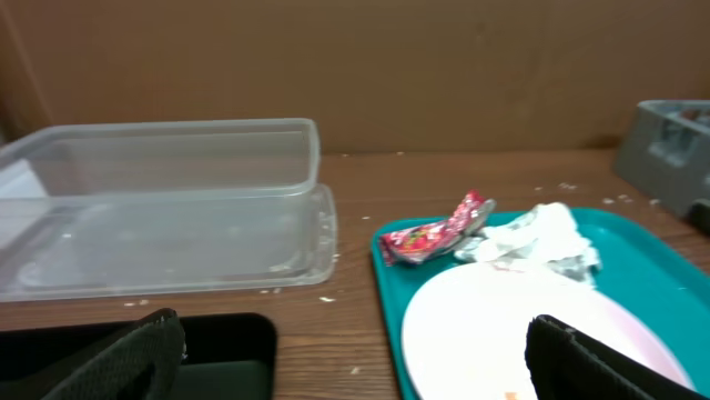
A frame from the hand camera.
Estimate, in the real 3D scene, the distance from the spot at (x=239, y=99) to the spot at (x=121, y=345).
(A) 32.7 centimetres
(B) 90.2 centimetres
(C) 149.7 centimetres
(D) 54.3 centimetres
D

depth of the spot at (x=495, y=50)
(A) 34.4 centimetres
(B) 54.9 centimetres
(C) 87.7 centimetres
B

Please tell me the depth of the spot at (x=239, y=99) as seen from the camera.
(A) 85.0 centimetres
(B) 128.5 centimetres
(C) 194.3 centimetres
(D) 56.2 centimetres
D

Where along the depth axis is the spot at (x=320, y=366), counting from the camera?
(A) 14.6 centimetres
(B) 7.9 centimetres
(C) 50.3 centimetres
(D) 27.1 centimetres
D

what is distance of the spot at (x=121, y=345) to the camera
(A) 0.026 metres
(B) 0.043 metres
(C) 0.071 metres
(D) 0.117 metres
C

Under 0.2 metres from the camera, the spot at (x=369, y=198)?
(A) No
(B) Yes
A

